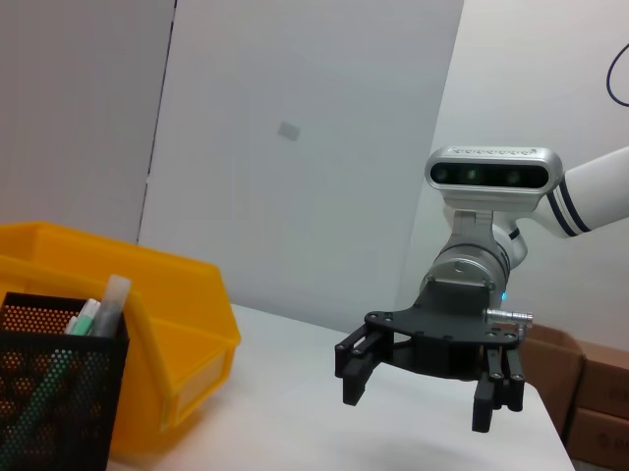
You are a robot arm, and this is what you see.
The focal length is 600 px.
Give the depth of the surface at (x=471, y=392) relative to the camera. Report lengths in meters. About 0.697m from the camera.
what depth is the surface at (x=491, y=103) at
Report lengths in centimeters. The depth is 216.3cm.
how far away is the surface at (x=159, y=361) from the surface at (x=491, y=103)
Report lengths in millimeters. ~2002mm
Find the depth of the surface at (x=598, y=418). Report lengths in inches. 69.6in from the camera.
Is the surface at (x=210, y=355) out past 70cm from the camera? Nope
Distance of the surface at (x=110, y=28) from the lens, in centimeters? The depth is 72.8cm.
